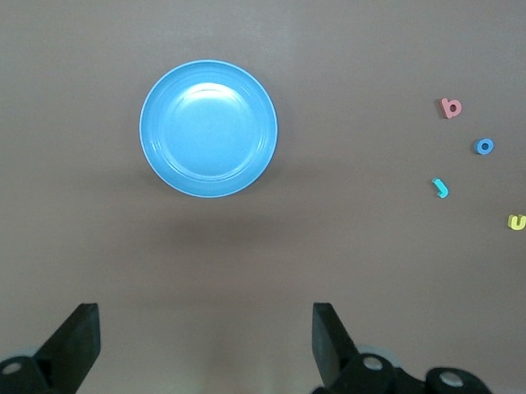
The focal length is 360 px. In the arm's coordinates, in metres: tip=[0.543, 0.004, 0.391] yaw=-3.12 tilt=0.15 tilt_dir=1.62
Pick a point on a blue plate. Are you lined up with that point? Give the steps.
Blue plate: at (208, 130)
Spot straight below the gripper: (221, 153)
Offset right in the picture: about -0.018 m
Offset up in the picture: about 0.034 m
Picture right, in the arm's axes = (cos(yaw), sin(yaw)) = (cos(-3.12), sin(-3.12)) = (-1.000, -0.022)
Picture up, in the arm's axes = (-sin(yaw), cos(yaw)) = (0.022, -1.000)
Move = offset right * picture right + offset up * picture up = -0.018 * (-1.000, -0.022) + 0.034 * (0.022, -1.000) = (0.019, -0.034) m
Goal = tip + move = (0.543, 0.004) + (0.019, -0.034) = (0.562, -0.030) m
Distance to move = sqrt(0.019^2 + (-0.034)^2) = 0.039 m
Lined up (within 0.02 m)? 0.039 >= 0.02, so no
